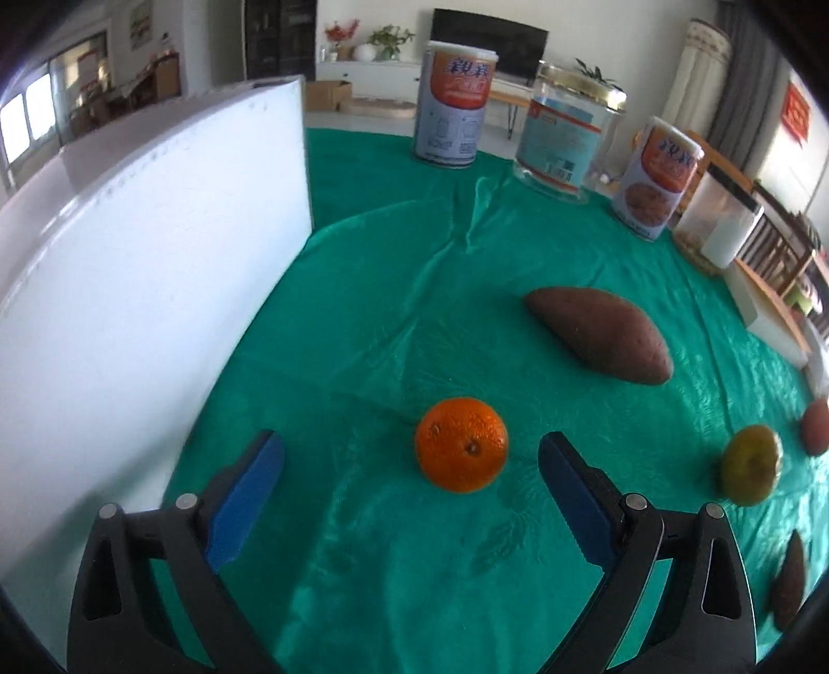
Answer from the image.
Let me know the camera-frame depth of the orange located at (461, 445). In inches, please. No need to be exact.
Approx. 4 in
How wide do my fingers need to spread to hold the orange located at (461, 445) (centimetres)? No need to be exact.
Approx. 3 cm
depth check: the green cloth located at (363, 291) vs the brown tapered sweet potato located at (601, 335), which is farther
The green cloth
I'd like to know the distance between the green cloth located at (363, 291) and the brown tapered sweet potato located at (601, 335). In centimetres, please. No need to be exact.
Approx. 12 cm
